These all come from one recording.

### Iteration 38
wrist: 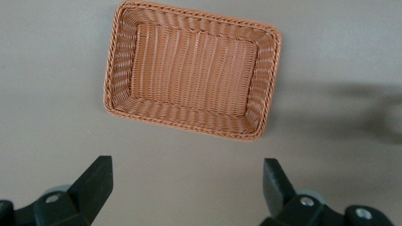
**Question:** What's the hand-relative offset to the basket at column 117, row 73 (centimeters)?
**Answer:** left 17.8 / up 3.3 / forward 39.2


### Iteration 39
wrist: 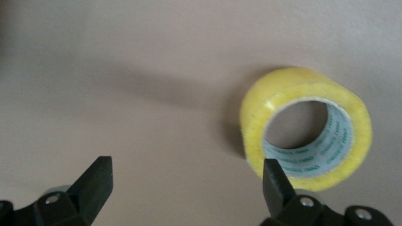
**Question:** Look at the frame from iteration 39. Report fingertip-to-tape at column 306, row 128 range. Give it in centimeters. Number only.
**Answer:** 15.4

